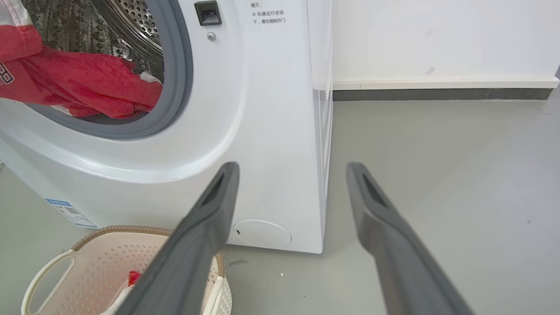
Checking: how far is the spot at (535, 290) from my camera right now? Roughly 46.2 centimeters
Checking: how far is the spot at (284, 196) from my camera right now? Roughly 42.8 centimeters
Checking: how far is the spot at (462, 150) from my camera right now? Roughly 72.0 centimeters
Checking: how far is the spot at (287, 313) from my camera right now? Roughly 50.5 centimeters
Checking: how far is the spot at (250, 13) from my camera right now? Roughly 23.9 centimeters
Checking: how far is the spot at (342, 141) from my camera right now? Roughly 81.5 centimeters
